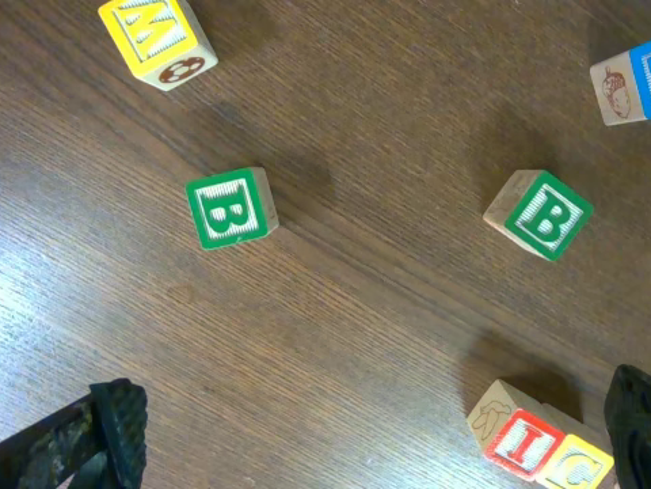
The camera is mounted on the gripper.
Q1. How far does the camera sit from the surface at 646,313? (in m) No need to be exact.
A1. Around 0.22 m.

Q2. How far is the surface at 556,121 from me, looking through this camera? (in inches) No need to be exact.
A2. Around 8 in.

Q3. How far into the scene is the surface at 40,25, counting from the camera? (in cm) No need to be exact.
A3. Around 21 cm.

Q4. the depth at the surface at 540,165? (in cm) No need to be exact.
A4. Around 21 cm.

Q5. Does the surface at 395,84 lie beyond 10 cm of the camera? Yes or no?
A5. Yes.

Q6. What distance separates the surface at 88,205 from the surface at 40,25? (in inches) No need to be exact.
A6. Around 3 in.

